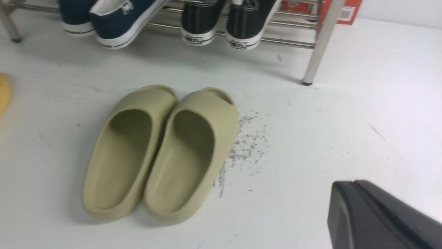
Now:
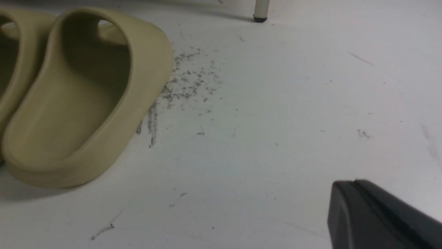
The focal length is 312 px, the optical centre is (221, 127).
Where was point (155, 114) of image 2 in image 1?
[224, 171]
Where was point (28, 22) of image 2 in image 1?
[154, 111]
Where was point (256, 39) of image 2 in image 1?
[301, 105]
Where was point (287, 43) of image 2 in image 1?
[324, 111]
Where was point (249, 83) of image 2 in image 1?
[288, 149]
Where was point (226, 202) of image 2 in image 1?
[262, 242]
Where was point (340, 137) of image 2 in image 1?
hidden
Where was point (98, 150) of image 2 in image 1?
[193, 202]
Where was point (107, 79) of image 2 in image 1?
[196, 144]
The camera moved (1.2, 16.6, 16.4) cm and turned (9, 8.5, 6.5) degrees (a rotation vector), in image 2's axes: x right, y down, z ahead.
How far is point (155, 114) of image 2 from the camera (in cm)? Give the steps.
In image 1: (224, 171)
Lens distortion: small
Without the rotation = (224, 171) rotated by (-9, -8.5, -6.5) degrees = (185, 225)
Parallax in y = 225 − 114 = 111 px
Pixels from centre = 225 − 127 = 98 px
Depth = (focal length × move down − pixels from centre × move ahead) / parallax = (312 × 16.6 − 98 × 16.4) / 111 = (5179.2 − 1607.2) / 111 = 3572 / 111 = 32.2 cm
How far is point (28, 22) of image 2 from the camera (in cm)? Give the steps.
In image 1: (154, 111)
Lens distortion: small
Without the rotation = (154, 111) rotated by (-9, -8.5, -6.5) degrees = (104, 171)
Parallax in y = 171 − 22 = 149 px
Pixels from centre = 171 − 127 = 44 px
Depth = (focal length × move down − pixels from centre × move ahead) / parallax = (312 × 16.6 − 44 × 16.4) / 149 = (5179.2 − 721.6) / 149 = 4457.6 / 149 = 29.9 cm
